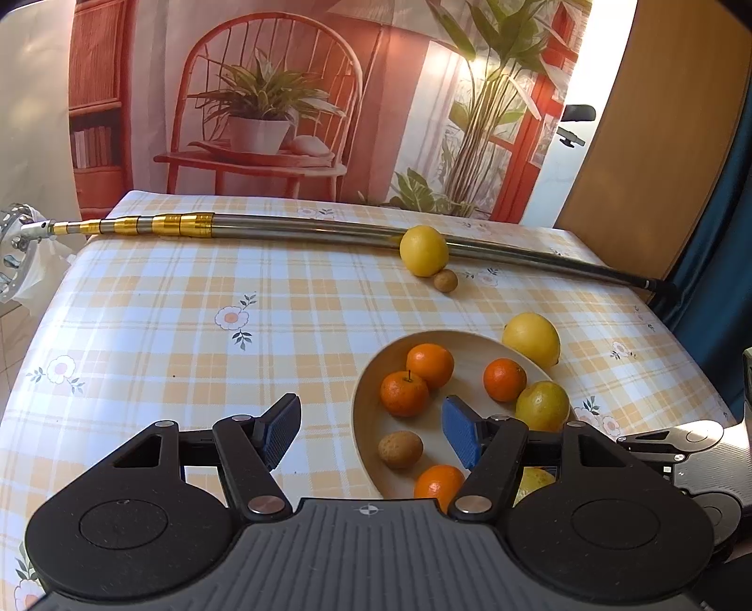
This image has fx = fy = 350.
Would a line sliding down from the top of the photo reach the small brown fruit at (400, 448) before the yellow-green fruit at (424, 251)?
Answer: no
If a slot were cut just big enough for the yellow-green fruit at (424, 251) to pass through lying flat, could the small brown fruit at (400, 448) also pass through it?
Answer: yes
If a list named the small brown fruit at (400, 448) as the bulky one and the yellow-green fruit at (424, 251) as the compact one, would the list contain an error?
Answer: yes
